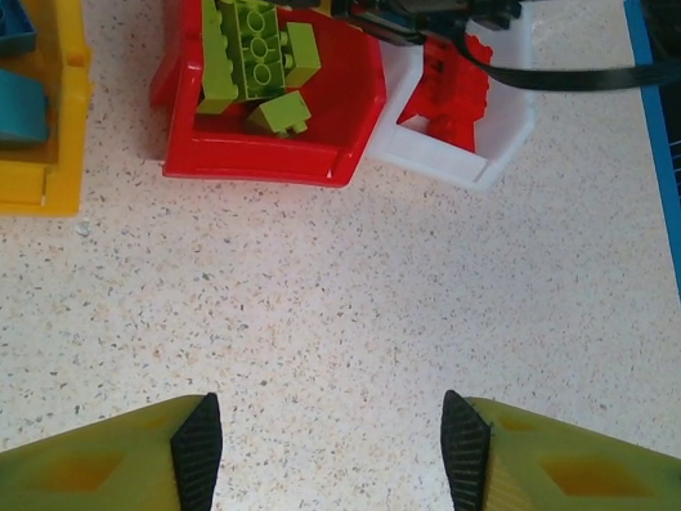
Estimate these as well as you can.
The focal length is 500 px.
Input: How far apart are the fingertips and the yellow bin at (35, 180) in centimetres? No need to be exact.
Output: 20 cm
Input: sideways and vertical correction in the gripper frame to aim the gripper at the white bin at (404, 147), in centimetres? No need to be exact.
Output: 5 cm right and 3 cm down
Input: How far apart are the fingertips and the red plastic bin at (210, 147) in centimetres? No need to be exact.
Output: 21 cm
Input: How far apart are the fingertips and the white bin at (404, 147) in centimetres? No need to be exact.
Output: 28 cm
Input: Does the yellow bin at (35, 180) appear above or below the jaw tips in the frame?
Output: above
